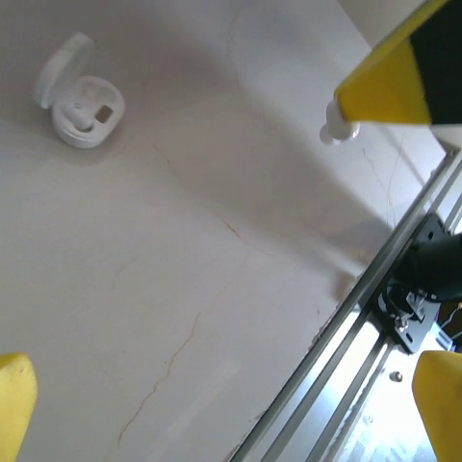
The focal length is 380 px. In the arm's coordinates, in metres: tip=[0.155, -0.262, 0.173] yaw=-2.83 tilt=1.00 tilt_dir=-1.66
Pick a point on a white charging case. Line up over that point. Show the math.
White charging case: at (87, 105)
Spot straight below the gripper: (81, 394)
Error right in the image ≈ -0.029 m
Error up in the image ≈ 0.184 m
Image right, in the arm's axes = (cos(yaw), sin(yaw)) = (cos(-2.83), sin(-2.83)) = (-0.952, -0.307)
Image up, in the arm's axes = (-sin(yaw), cos(yaw)) = (0.307, -0.952)
Move = error right * image right + error up * image up = -0.029 * (-0.952, -0.307) + 0.184 * (0.307, -0.952) = (0.084, -0.166) m
Goal = tip + move = (0.155, -0.262) + (0.084, -0.166) = (0.239, -0.428) m
Distance to move = sqrt(0.084^2 + (-0.166)^2) = 0.186 m
Lined up to begin with (within 0.02 m)? 0.186 >= 0.02, so no
